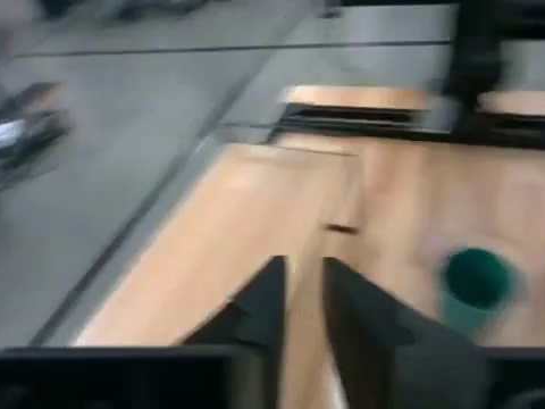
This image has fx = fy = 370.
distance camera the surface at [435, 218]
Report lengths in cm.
about 61 cm
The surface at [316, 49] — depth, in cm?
about 283 cm
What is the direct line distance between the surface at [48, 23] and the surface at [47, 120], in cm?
about 208 cm
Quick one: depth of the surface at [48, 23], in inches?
about 155 in
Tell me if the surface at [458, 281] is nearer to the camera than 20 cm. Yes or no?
no
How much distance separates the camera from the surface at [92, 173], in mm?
about 2239 mm
